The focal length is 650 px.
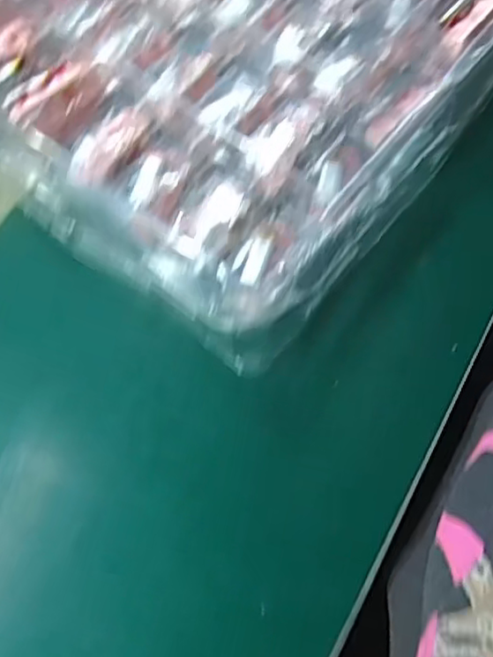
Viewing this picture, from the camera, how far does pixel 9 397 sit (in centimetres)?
38.1

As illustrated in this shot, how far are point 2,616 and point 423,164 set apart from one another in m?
0.341

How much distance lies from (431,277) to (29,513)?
0.270 m

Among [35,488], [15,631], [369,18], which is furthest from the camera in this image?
[369,18]

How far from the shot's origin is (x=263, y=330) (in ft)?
1.125

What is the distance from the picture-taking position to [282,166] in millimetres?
377

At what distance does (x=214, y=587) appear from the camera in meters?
0.334

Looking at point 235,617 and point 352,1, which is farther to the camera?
point 352,1

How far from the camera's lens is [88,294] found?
0.403m

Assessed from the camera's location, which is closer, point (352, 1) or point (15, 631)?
point (15, 631)

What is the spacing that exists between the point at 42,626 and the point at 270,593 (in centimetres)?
11.5

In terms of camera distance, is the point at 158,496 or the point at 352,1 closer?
the point at 158,496

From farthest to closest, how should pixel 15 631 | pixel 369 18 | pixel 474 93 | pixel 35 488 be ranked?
pixel 369 18, pixel 474 93, pixel 35 488, pixel 15 631

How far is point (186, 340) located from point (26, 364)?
97 mm

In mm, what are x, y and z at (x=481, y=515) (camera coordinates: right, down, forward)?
(100, 80, 270)

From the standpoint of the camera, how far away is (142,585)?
0.330 meters

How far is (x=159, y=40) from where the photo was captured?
45.0cm

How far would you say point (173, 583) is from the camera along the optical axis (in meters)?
0.332

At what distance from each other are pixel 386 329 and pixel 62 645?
0.798 feet

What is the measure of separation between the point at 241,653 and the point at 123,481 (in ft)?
0.354

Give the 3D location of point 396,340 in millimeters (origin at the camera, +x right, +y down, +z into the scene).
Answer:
(90, 8, 383)

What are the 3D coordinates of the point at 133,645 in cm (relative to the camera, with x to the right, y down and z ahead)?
(-5.6, 15.8, 32.1)

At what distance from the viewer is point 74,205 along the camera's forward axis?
0.374 m
